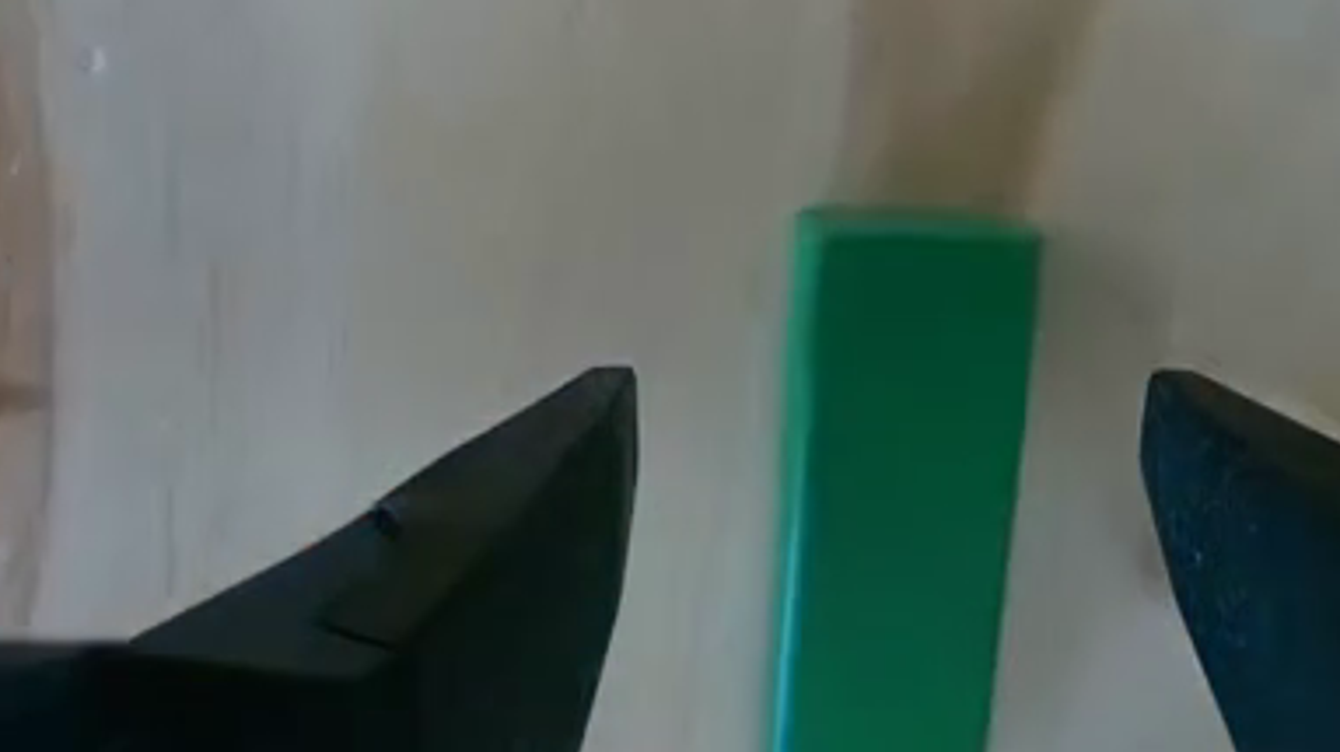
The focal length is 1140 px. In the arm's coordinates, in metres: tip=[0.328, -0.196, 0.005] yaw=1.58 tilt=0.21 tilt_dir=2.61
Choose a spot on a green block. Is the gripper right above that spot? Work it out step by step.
Green block: pixel (914, 278)
Spot straight below the gripper: (895, 399)
Error right in the image ≈ 0.002 m
Error up in the image ≈ 0.013 m
Image right, in the arm's axes = (cos(yaw), sin(yaw)) = (cos(1.58), sin(1.58)) = (-0.009, 1.000)
Image up, in the arm's axes = (-sin(yaw), cos(yaw)) = (-1.000, -0.009)
Move = error right × image right + error up × image up = 0.002 × (-0.009, 1.000) + 0.013 × (-1.000, -0.009) = (-0.013, 0.002) m
Target = tip + move = (0.328, -0.196) + (-0.013, 0.002) = (0.315, -0.194) m
Length of the move = √((-0.013)² + 0.002²) = 0.013 m
Lined up (within 0.02 m)? 0.013 < 0.02, so yes
